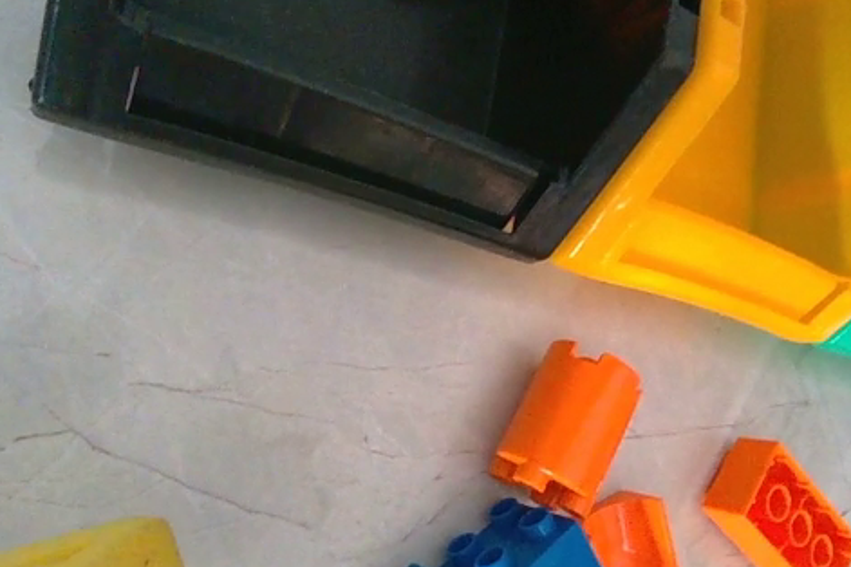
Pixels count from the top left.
Should a rope on the yellow container located at (797,174) be pulled rightwards to centre it in the frame? no
If you counted objects on each side of the photo's vertical midline, which side's count, left or right, would include the yellow container located at (797,174)? right
